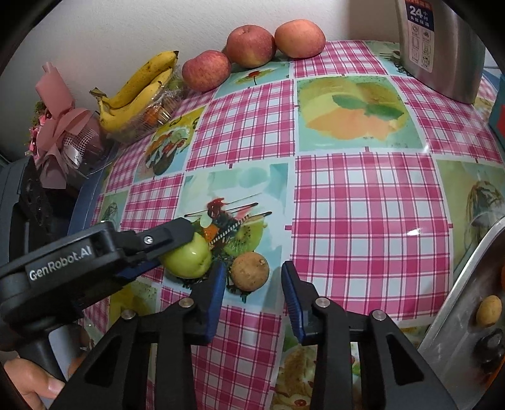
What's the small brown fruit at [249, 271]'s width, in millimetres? From the image, the width of the small brown fruit at [249, 271] is estimated at 26 millimetres.
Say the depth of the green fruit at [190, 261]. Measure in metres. In camera coordinates, the green fruit at [190, 261] has a depth of 0.136 metres.
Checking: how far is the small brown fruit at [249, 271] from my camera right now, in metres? The small brown fruit at [249, 271] appears at a camera distance of 0.119 metres.
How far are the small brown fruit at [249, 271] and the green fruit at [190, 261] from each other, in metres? Straight-line distance, the small brown fruit at [249, 271] to the green fruit at [190, 261]: 0.047 metres.
